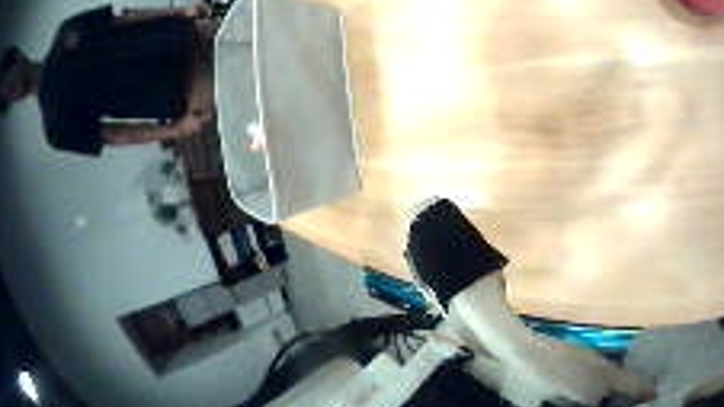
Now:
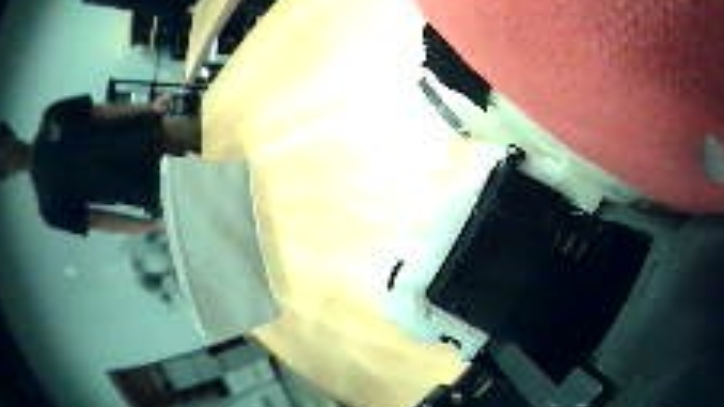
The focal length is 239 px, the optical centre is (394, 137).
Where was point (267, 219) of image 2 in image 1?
[360, 65]
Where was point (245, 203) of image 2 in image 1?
[335, 46]
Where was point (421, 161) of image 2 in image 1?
out of view
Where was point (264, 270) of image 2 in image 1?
[350, 129]
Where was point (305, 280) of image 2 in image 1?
[419, 118]
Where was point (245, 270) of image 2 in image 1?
[330, 123]
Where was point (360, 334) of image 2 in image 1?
[496, 165]
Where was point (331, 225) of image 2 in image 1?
[476, 35]
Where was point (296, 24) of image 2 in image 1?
out of view
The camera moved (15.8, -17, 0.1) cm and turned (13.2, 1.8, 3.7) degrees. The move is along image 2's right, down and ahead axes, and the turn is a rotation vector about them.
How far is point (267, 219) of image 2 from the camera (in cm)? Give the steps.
Match in image 1: (360, 65)
Lens distortion: too large to triangulate
Depth ≈ 37.9 cm
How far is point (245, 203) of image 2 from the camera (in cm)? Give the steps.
Match in image 1: (335, 46)
Lens distortion: too large to triangulate
Depth ≈ 38.4 cm
